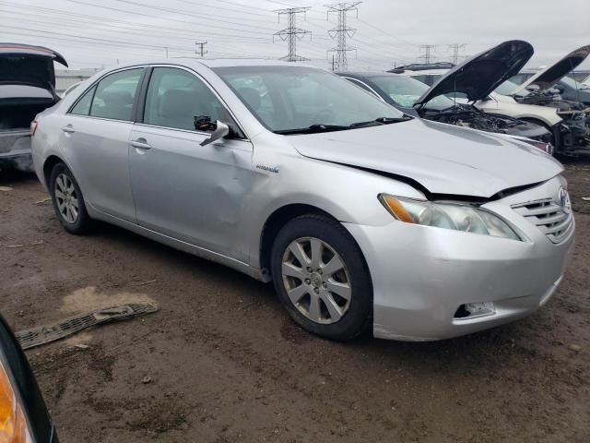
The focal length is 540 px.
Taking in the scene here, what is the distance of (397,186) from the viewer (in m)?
2.71

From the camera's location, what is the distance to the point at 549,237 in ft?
9.05

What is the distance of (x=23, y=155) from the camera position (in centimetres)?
734

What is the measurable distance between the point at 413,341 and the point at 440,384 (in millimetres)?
270

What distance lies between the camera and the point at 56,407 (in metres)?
2.58

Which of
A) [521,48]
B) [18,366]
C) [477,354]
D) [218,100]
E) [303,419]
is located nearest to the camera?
[18,366]

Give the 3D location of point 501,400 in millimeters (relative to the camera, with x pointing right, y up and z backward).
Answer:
(998, -864, -2617)

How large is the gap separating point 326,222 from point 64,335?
5.70ft

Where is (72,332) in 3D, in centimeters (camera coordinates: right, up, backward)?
(-136, -68, -329)

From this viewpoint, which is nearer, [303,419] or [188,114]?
[303,419]

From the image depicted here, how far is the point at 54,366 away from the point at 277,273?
133 centimetres

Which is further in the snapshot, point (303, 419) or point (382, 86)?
point (382, 86)

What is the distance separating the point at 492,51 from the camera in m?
7.02

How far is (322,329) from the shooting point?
310cm

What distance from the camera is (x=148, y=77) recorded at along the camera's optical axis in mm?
4117

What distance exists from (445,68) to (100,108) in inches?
342

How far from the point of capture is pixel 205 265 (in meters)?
4.36

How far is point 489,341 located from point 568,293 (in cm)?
101

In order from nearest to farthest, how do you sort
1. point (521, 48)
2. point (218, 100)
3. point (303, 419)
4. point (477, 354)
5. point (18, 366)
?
point (18, 366)
point (303, 419)
point (477, 354)
point (218, 100)
point (521, 48)

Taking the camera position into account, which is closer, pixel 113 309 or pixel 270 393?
pixel 270 393

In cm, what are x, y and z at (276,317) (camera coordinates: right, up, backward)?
(-12, -61, -348)

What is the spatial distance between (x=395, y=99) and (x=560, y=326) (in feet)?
17.3

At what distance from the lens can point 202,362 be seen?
295 centimetres
